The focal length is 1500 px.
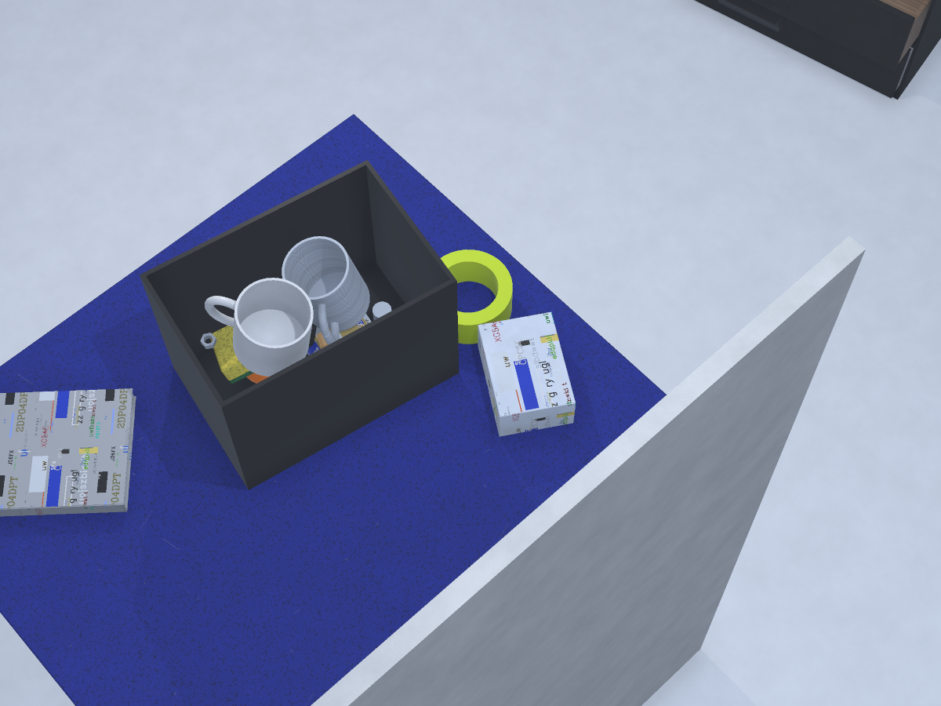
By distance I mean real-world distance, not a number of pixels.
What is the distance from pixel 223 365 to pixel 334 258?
7.33 inches

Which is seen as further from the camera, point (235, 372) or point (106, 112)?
point (106, 112)

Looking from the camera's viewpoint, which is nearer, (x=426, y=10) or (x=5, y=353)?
(x=5, y=353)

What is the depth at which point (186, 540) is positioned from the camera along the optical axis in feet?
5.85

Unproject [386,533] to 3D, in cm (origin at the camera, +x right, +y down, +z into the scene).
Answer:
(-10.0, 21.4, 178.7)

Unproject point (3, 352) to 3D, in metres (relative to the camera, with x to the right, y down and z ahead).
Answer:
(-0.829, -0.001, 2.667)

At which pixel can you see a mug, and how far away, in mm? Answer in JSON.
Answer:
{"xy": [267, 324], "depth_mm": 1736}

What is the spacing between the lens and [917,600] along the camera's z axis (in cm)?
243.6

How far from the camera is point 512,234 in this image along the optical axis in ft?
9.14

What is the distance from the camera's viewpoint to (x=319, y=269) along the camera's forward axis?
1.82 metres

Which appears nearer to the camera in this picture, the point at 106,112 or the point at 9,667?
the point at 9,667

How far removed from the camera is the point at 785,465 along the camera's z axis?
255.4 cm

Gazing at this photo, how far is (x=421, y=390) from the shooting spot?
186.9 cm

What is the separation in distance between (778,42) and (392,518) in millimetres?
1623

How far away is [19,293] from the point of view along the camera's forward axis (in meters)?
2.73

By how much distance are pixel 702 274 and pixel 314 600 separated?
4.066 ft

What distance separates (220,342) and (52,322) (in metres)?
1.04

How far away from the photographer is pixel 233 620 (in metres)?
1.74
